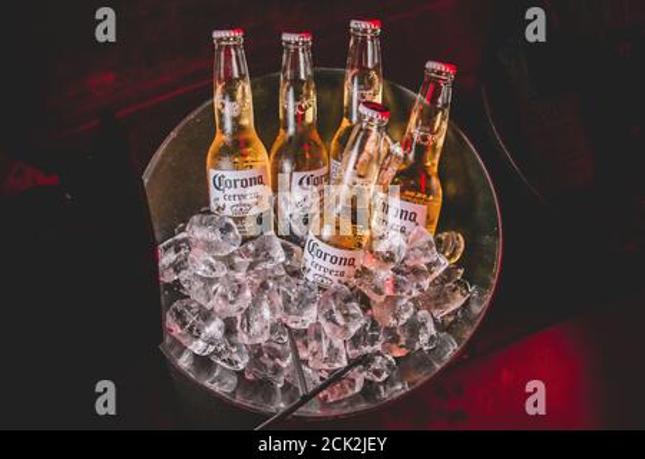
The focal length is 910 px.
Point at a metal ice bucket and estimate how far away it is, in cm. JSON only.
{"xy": [192, 195], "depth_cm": 93.9}
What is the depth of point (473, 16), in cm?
114.6
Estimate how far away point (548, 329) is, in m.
1.050
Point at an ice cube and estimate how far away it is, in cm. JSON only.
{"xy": [194, 326], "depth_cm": 84.5}
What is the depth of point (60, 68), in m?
1.082
